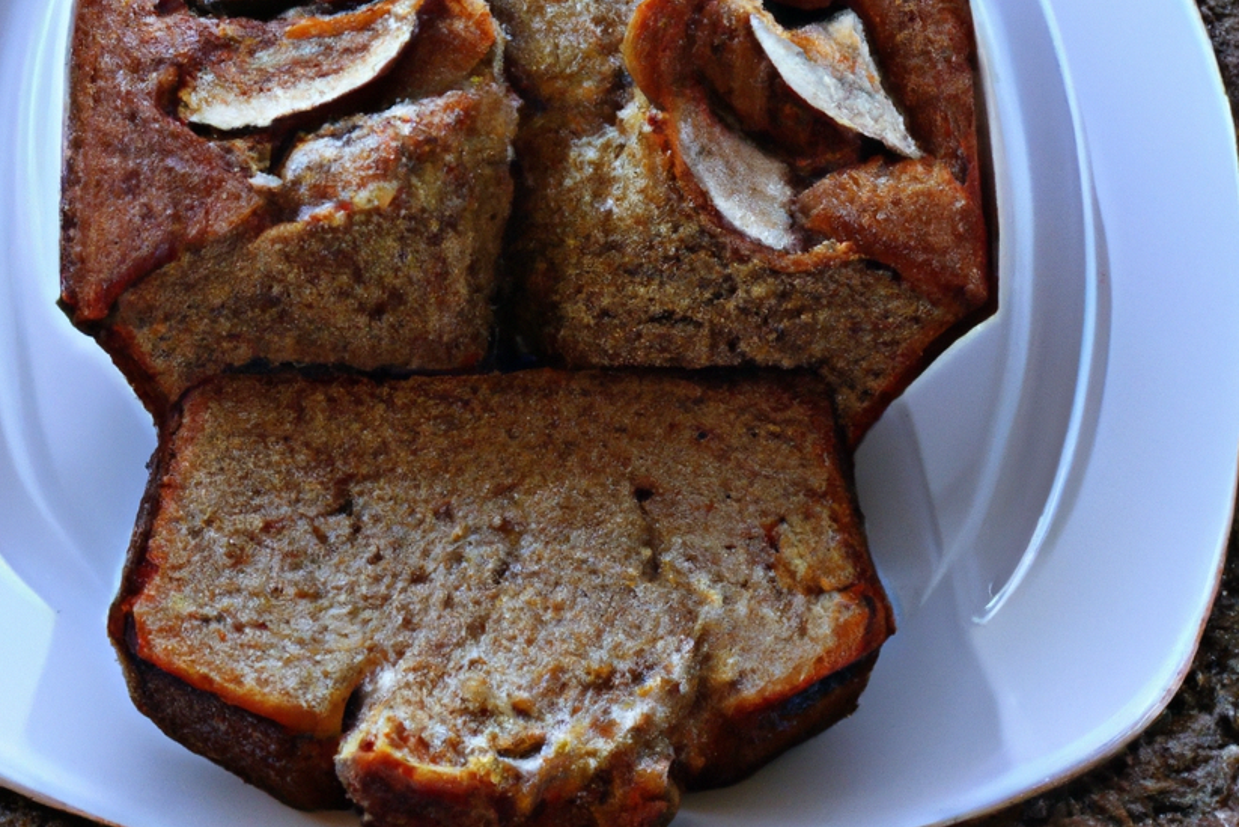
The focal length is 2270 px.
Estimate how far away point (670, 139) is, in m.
0.450
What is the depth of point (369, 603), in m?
0.435
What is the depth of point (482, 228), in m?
0.463
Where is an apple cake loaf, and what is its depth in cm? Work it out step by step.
Position in the image: (610, 8)
Endpoints: (79, 0), (973, 62)
Size in the image = √((973 - 79)² + (62 - 0)²) = 896 px
Actual size ≈ 18.4 cm
Depth = focal length · actual size / size in the image = 2270 · 18.4 / 896 = 46.6 cm
